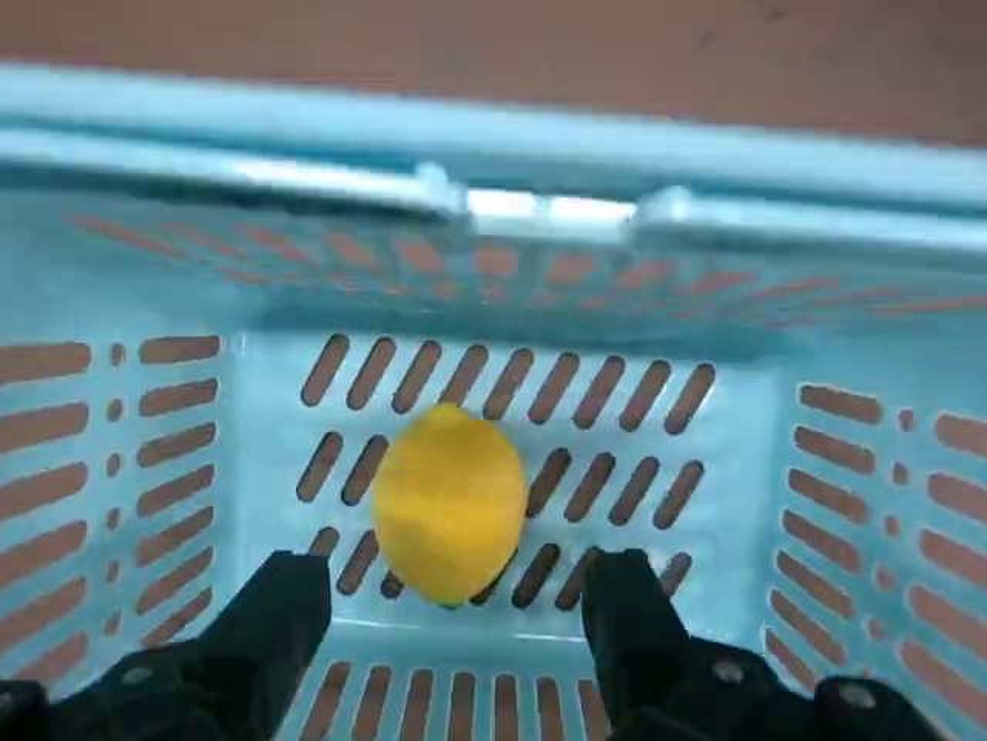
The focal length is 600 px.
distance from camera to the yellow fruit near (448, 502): 0.235 m
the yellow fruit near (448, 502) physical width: 0.066 m
